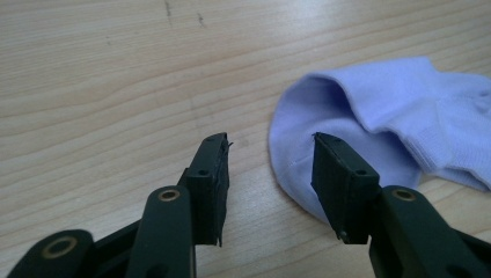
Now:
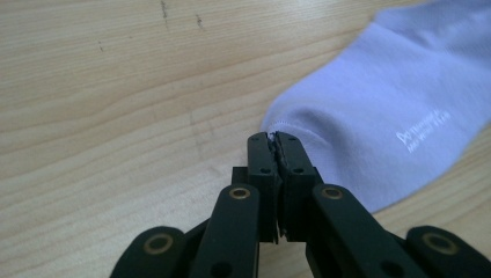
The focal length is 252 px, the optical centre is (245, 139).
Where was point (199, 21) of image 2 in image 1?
[201, 19]
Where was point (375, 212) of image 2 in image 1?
hidden
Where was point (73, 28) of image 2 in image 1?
[83, 25]
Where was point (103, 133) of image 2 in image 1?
[108, 117]
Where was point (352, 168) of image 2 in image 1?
hidden
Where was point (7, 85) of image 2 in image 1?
[19, 74]
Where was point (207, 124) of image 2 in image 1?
[208, 109]
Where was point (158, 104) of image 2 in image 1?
[161, 91]
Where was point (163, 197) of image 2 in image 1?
[165, 174]
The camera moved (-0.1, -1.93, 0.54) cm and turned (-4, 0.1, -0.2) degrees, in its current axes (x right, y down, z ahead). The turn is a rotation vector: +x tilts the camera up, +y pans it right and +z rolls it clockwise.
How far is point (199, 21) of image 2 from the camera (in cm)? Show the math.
In image 1: (201, 19)
Lens distortion: small
Without the rotation = (201, 19) rotated by (4, -0.1, 0.2) degrees = (199, -4)
Shift in y = -4 - 21 = -25 px
Pixels from centre = -4 - 139 = -143 px
Depth = (focal length * move down - pixels from centre * move ahead) / shift = (252 * (-1.93) - (-143) * 0.54) / (-25) = (-486.36 - (-77.22)) / (-25) = -409.14 / (-25) = 16.4 cm
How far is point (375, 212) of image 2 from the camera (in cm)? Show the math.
In image 1: hidden, so can't triangulate
Estimated depth: about 10.4 cm
